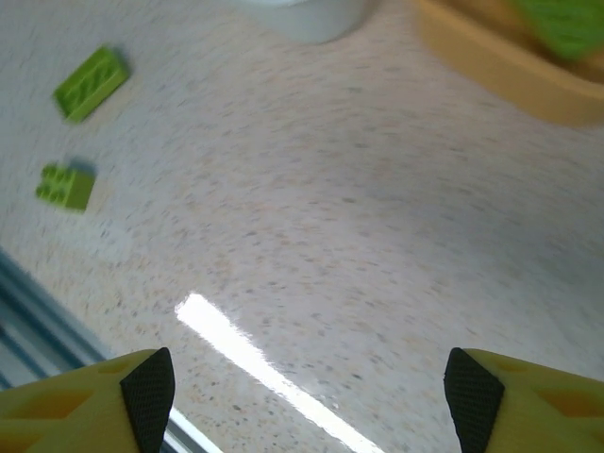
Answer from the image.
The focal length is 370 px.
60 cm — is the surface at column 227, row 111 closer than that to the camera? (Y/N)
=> Y.
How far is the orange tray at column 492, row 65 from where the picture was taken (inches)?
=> Roughly 7.4 in.
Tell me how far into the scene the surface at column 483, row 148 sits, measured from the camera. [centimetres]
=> Roughly 22.0 cm.
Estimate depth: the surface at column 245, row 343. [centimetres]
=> Roughly 25.0 cm.
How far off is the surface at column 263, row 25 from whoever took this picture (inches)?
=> Roughly 10.6 in.
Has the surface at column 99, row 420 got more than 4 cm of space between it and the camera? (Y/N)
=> Y.
